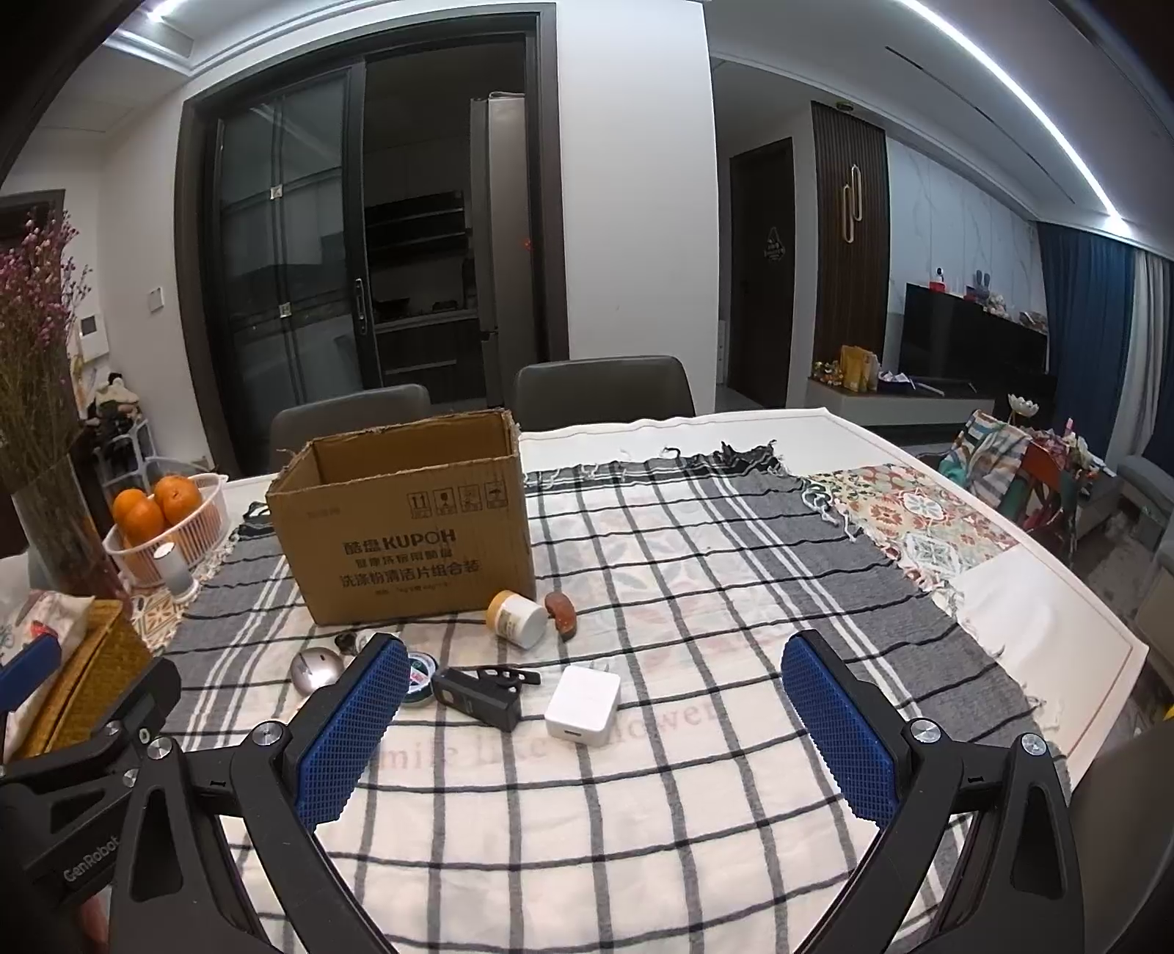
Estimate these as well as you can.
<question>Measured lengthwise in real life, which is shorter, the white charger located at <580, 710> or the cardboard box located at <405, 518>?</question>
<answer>The white charger</answer>
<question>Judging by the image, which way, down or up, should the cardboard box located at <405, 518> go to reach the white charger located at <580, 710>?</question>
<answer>Down</answer>
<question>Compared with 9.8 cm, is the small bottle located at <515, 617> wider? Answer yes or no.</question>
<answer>No</answer>
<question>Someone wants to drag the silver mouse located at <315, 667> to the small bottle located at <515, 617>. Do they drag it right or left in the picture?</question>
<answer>Right</answer>
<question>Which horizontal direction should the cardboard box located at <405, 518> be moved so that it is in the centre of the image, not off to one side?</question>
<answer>Right</answer>
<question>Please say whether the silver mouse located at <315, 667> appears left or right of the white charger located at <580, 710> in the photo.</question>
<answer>Left</answer>
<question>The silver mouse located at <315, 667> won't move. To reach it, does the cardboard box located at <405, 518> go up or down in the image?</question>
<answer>Down</answer>
